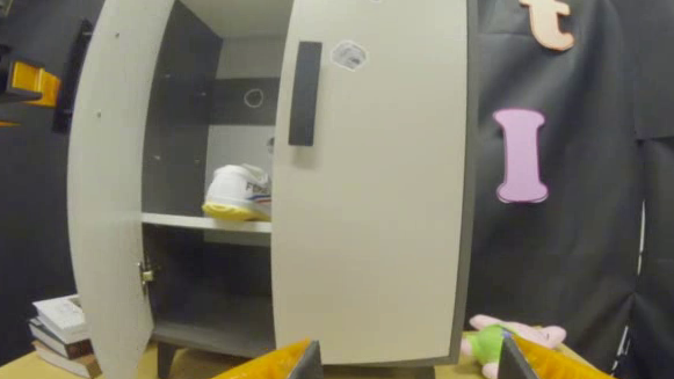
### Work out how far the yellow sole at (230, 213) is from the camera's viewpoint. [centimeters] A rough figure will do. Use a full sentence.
From the lens, the yellow sole at (230, 213) is about 48 cm away.

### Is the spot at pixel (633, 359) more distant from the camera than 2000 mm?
no

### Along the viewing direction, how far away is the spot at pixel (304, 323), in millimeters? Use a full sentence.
The spot at pixel (304, 323) sits 454 mm from the camera.

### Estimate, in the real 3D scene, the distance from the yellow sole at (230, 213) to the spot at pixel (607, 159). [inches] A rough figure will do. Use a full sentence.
The distance from the yellow sole at (230, 213) to the spot at pixel (607, 159) is 43 in.

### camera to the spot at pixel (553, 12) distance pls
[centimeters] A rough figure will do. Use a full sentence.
From where the picture was taken, the spot at pixel (553, 12) is about 97 cm away.

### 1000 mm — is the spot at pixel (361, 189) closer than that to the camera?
yes

